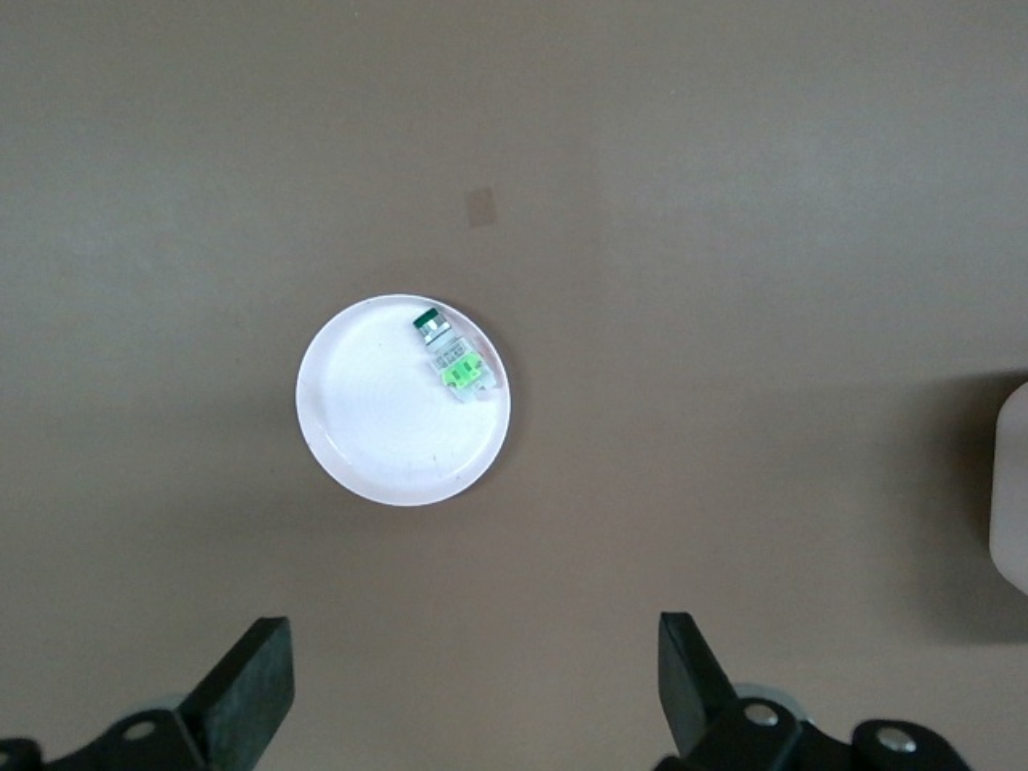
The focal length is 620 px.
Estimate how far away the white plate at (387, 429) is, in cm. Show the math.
True span: about 18.6 cm
Edge pixels: (296, 400), (509, 400)
Span in pixels = 509 - 296 = 213 px
Depth = focal length * true span / span in pixels = 620 * 18.6 / 213 = 54.1 cm
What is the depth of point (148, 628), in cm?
60.1
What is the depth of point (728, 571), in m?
0.578
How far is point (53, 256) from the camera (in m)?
0.542
